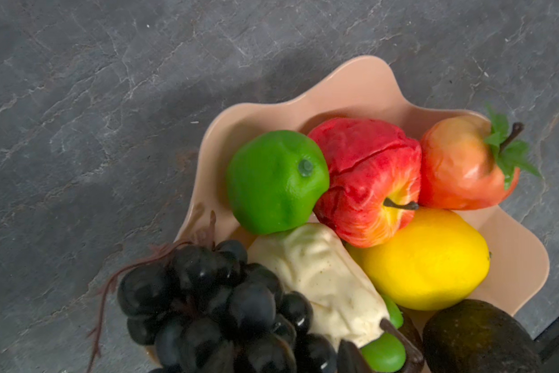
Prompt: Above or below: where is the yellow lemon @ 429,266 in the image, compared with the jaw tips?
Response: In the image, the yellow lemon @ 429,266 is above the jaw tips.

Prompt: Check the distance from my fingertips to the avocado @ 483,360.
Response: 13.3 centimetres from the fingertips.

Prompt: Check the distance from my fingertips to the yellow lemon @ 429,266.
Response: 11.7 centimetres from the fingertips.

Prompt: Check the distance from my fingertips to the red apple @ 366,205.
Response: 8.4 centimetres from the fingertips.

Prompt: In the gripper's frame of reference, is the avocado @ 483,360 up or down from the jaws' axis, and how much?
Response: The up/down move of the end effector in its own frame that lines it up with the avocado @ 483,360 is 6.6 centimetres down.

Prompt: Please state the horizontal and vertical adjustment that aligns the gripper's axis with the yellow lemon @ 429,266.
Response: You'd move 8.4 centimetres to the right and 3.2 centimetres down.

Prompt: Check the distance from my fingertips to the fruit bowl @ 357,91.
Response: 14.1 centimetres from the fingertips.

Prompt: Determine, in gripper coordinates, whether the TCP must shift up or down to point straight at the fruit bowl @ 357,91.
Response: To aim directly at the fruit bowl @ 357,91, the end effector must shift, in its own frame, up.

